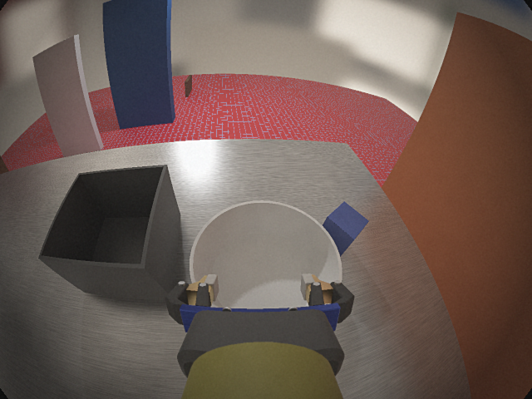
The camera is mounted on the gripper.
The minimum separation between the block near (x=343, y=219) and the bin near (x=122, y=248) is 17.2cm.
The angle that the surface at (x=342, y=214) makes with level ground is 0°.
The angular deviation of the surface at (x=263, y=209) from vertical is 7°.
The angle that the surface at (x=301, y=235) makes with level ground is 67°.
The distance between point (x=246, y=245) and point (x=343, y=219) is 11.9cm.
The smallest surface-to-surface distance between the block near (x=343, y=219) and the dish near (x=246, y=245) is 0.7cm.
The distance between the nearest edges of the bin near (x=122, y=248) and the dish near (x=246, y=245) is 2.6cm.
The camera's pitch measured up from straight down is 44°.
